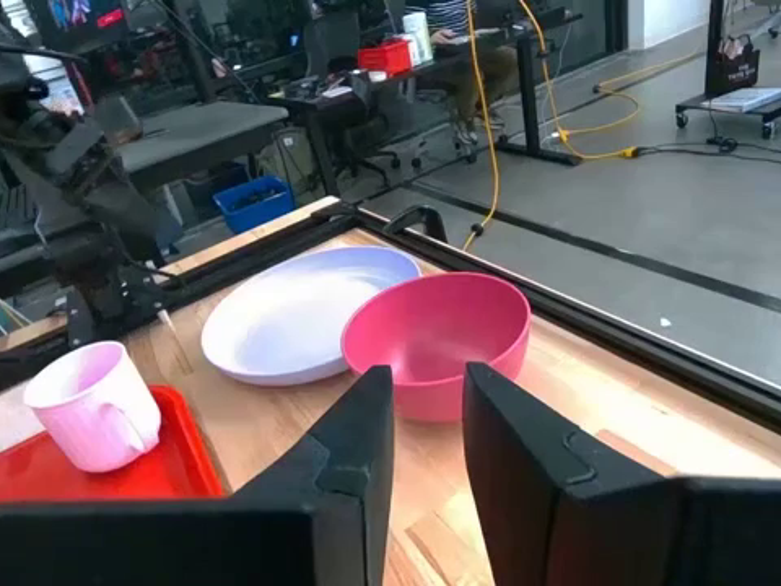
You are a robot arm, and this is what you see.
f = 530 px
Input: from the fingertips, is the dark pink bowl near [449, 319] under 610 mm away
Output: yes
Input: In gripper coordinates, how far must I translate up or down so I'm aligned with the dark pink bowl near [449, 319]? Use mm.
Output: In the tool frame, the vertical correction needed to align with the dark pink bowl near [449, 319] is 131 mm down.
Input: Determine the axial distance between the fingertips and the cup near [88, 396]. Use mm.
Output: The cup near [88, 396] is 267 mm ahead.
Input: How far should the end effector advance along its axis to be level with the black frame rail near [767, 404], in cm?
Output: Around 20.3 cm forward.
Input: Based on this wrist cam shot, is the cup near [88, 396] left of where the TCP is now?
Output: yes
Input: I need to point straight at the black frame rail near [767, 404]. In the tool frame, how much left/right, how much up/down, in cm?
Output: The gripper should go 24.8 cm right and 13.3 cm down.
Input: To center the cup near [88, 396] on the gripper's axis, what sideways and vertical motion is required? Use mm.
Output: The sideways and vertical offset from the gripper's axis to the cup near [88, 396] is 240 mm left and 167 mm down.
